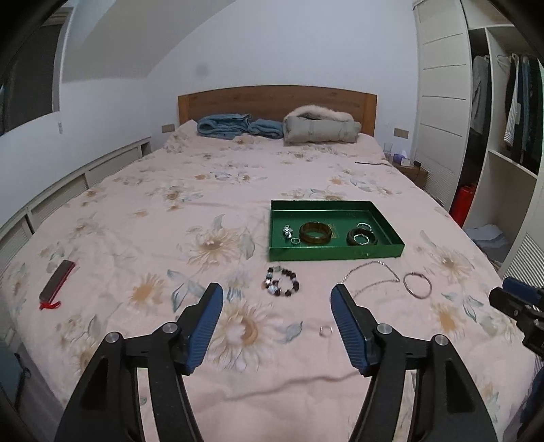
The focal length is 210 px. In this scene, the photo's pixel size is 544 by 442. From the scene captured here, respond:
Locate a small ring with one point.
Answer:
[325,330]

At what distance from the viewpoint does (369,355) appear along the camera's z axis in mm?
62

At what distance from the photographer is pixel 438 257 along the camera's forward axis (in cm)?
39.6

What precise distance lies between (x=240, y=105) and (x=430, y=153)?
174.7 centimetres

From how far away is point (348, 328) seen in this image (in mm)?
83

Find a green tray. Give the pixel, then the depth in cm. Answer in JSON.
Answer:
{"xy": [335, 252], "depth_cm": 40.4}

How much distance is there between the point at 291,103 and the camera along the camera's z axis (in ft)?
5.136

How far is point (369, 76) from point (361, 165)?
1134mm

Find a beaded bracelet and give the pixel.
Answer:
[281,281]

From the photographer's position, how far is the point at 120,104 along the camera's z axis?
50.05 inches

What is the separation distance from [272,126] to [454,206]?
60.99 inches

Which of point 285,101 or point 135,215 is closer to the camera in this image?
point 135,215

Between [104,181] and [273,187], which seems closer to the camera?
[273,187]

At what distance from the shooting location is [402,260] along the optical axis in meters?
0.403

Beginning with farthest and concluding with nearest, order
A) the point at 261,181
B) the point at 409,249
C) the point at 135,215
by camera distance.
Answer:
the point at 261,181, the point at 135,215, the point at 409,249

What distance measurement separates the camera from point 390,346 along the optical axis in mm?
60

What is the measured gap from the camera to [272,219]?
54.5 cm

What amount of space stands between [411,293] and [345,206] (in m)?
0.324

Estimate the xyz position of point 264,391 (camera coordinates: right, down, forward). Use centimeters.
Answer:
(-1.6, 20.0, 20.6)

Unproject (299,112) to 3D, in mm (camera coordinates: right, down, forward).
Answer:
(165, -883, 1365)
